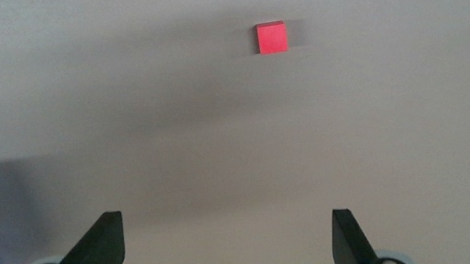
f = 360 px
Please report the up or down distance, in the wrist camera image, between the gripper's pointing line and the red cube located at (x=271, y=33). Roughly is fine. -> 9 centimeters up in the tool frame.
Is the red cube located at (x=271, y=33) positioned to the left or right of the gripper in this frame? -> Pretty sure it's right.
Distance from the jaw tips to the red cube located at (x=271, y=33) along the approach axis? Roughly is fine. -> It's 30 centimeters.
